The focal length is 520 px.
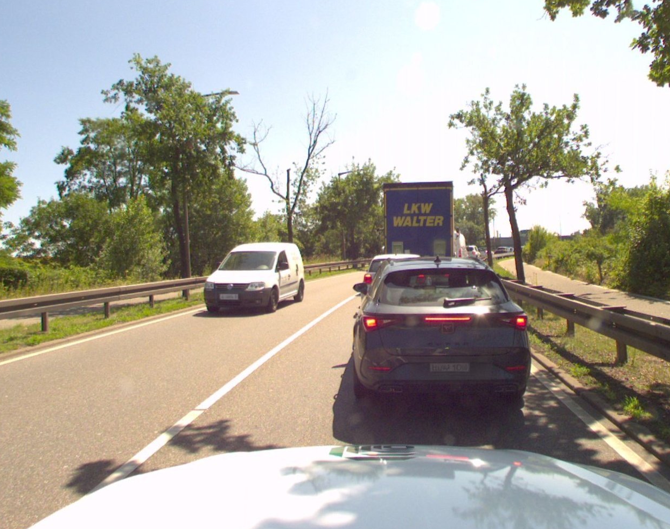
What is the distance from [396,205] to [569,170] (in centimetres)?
696

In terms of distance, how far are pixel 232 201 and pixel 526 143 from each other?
1878cm

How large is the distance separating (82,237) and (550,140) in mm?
26316

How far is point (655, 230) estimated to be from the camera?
13.4 metres

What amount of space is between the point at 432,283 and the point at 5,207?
24.2m

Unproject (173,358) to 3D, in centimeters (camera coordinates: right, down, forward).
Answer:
(-229, 133, 773)

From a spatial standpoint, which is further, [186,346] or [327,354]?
[186,346]

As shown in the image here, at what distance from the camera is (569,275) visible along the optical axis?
70.4 ft

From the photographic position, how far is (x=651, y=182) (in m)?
12.8

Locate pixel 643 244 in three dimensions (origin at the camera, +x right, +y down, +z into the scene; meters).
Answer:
(8.15, -0.53, 13.24)

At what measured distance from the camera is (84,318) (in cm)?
1272

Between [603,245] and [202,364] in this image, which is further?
[603,245]

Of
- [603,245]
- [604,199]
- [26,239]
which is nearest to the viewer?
[604,199]

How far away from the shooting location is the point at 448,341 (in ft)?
14.7

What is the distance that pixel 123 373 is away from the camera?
22.6 ft

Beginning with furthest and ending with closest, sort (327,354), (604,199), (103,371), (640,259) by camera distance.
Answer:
(604,199), (640,259), (327,354), (103,371)

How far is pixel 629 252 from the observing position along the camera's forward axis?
46.5 ft

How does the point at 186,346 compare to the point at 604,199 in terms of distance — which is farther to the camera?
the point at 604,199

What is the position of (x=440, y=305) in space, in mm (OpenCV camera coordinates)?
(947, 354, 4574)

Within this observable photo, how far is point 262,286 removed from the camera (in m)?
13.6

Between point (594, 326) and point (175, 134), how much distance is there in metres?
15.5

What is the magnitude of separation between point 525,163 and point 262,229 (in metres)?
26.5

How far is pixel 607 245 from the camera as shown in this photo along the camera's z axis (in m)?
21.5
